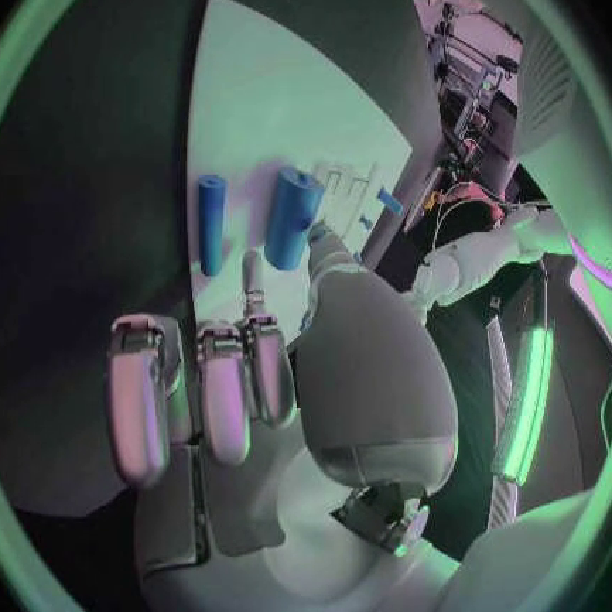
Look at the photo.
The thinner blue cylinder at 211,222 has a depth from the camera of 3.8in.
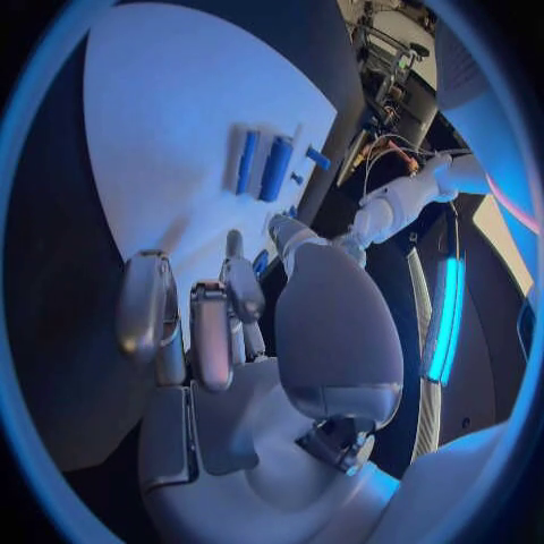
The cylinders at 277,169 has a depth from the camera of 5.9in.
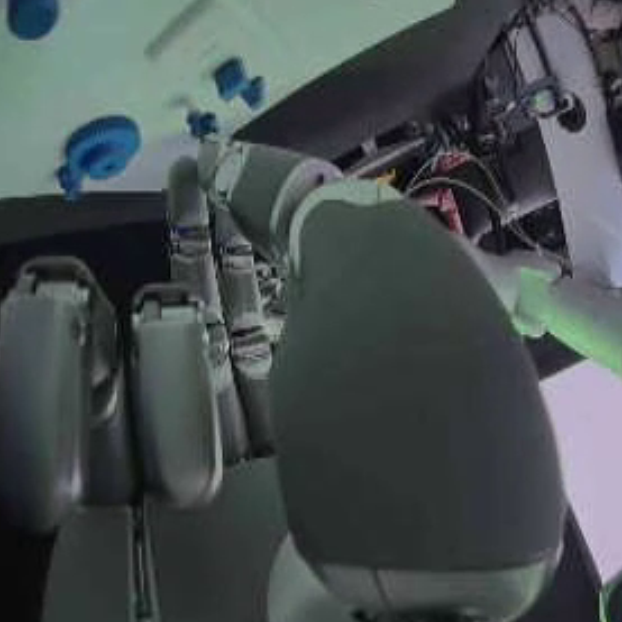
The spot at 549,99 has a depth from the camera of 40.8in.
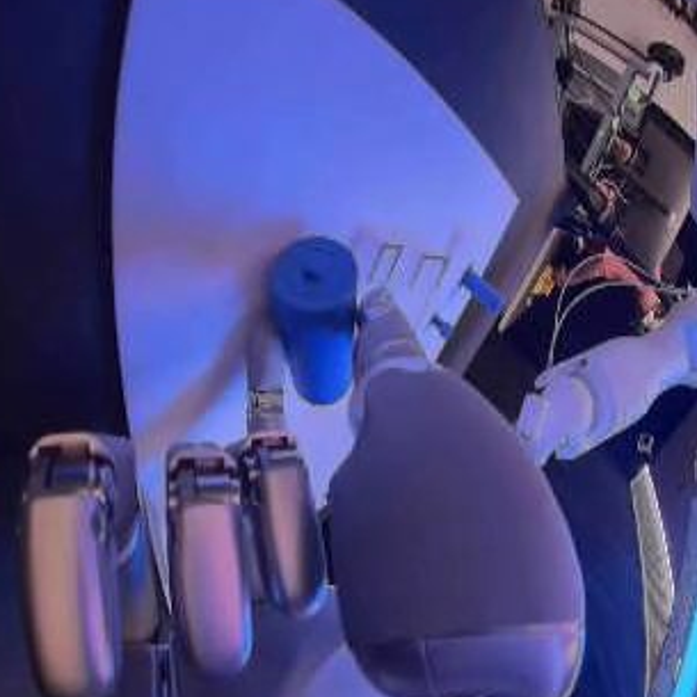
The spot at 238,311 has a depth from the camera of 4.6in.
